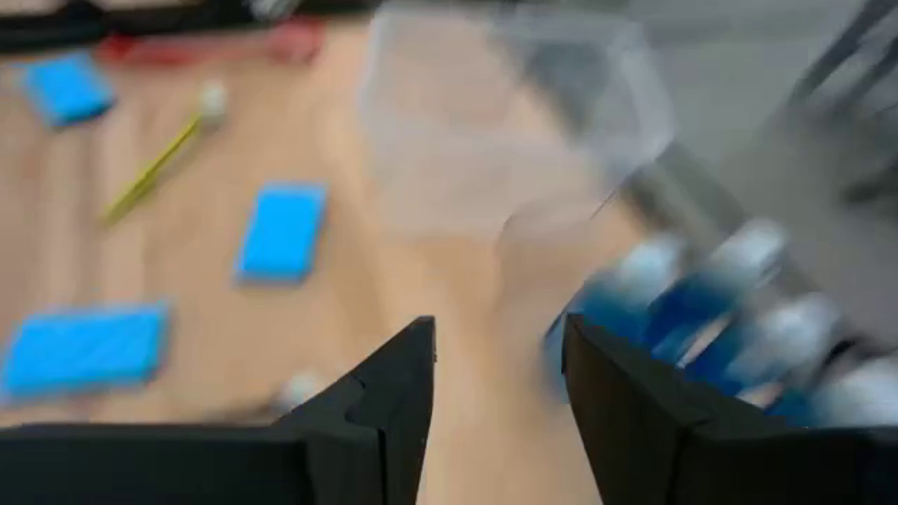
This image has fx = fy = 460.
If only the left half of the picture were blacked out, would the bright-blue sponge at (82, 349) be mostly blacked out too?
yes
Which way would a fan aimed from the bright-blue sponge at (82, 349) at the small blue bottle at (775, 345) push the air, left or right as seen by the camera?
right
If the small blue bottle at (775, 345) were dragged vertically to the bottom of the photo, would the bottom-right quarter contain it?
yes
If the blue sponge at (275, 258) and the small blue bottle at (775, 345) swapped places, would the blue sponge at (275, 258) look smaller to the camera afterward?
no
Which way does the blue sponge at (275, 258) travel if it's shoved inward, toward the photo's middle, right or left?
right
Say someone nudges the blue sponge at (275, 258) straight toward the middle of the picture. Would it slide left or right?
right
